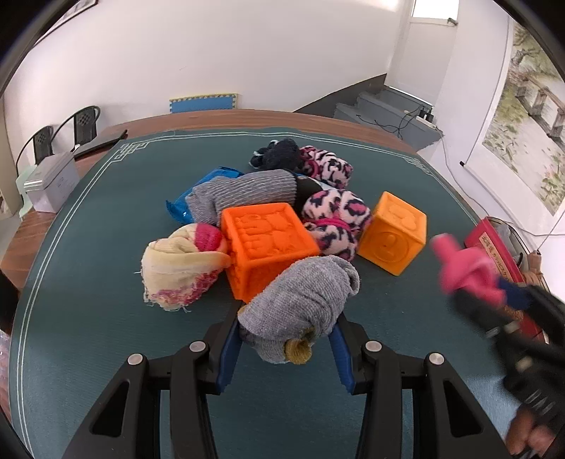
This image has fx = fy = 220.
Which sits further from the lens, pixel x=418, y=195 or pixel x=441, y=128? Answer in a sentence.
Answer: I think pixel x=441, y=128.
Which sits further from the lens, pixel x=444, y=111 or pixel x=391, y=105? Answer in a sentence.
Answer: I think pixel x=391, y=105.
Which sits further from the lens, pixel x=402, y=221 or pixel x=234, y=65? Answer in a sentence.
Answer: I think pixel x=234, y=65.
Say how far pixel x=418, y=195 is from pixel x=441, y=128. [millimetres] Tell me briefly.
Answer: Close to 1398 mm.
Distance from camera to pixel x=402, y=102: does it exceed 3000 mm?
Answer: No
